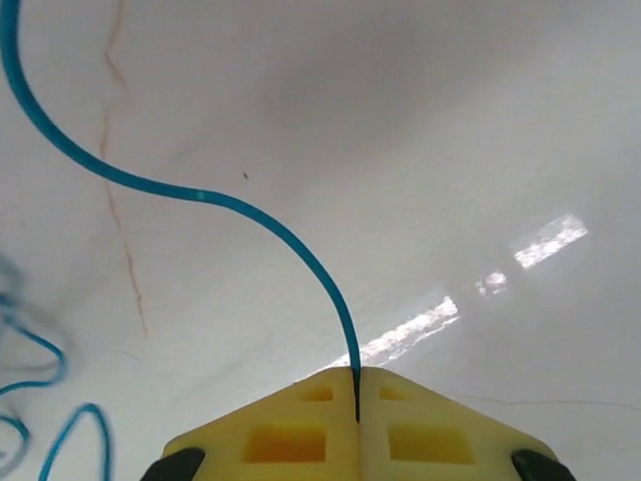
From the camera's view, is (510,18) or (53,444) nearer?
(510,18)

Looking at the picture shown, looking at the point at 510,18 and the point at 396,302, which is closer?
the point at 510,18

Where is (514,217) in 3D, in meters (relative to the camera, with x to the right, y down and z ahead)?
(0.057, -0.007, 0.143)

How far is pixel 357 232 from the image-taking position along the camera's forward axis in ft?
0.49

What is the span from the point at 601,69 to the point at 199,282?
13.1 centimetres

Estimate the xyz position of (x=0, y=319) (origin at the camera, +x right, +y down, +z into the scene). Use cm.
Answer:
(-10.4, 2.6, 17.0)

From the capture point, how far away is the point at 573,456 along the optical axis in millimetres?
171

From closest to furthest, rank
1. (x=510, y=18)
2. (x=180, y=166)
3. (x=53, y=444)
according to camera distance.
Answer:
(x=510, y=18)
(x=180, y=166)
(x=53, y=444)

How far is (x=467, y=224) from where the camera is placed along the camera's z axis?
14.5 cm

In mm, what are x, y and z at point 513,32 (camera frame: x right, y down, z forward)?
(51, -55, 126)

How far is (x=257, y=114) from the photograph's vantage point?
0.458 ft

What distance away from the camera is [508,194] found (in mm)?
141

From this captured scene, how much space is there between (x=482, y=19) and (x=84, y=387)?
171mm

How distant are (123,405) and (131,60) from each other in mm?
114

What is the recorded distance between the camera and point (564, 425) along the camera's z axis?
0.17 m

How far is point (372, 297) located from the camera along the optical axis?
156 millimetres

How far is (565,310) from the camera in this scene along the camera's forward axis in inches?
5.99

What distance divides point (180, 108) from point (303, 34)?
0.04 m

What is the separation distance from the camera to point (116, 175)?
0.489 feet

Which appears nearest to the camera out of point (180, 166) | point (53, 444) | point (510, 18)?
point (510, 18)

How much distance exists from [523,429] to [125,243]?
0.14 metres

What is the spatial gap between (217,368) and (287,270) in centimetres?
4.3
